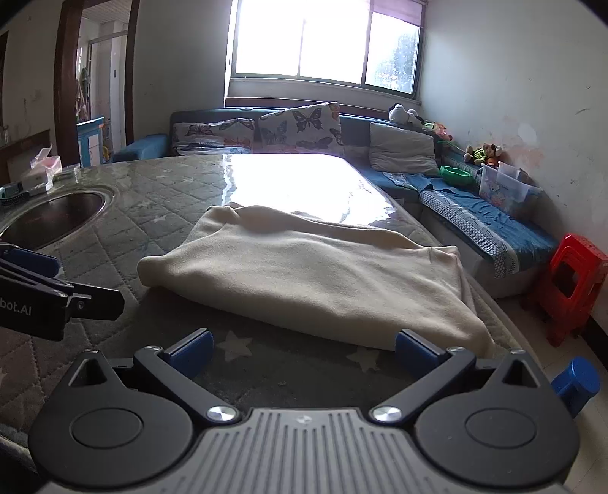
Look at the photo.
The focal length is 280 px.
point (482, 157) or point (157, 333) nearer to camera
Looks like point (157, 333).
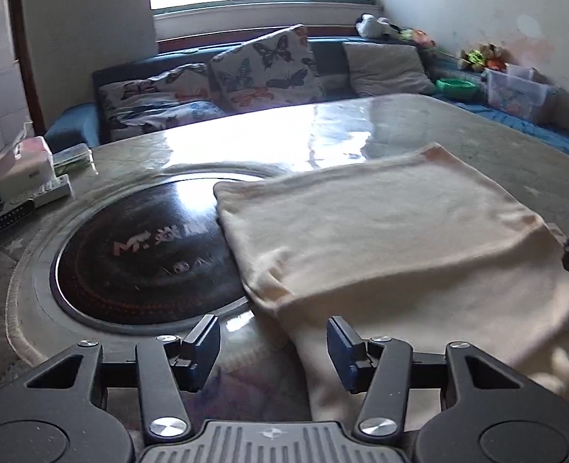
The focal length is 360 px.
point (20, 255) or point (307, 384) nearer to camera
Looks like point (307, 384).
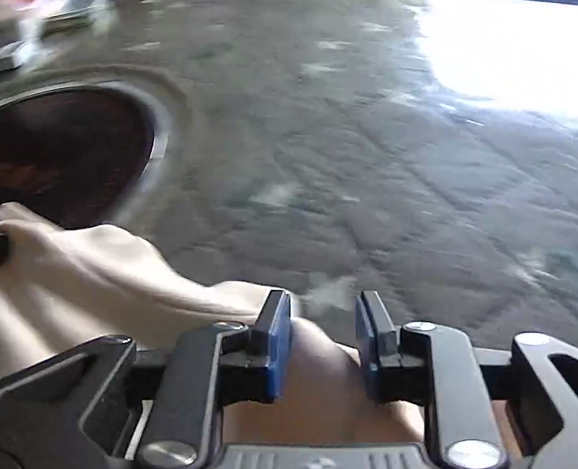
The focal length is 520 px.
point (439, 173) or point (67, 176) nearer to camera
Looks like point (439, 173).
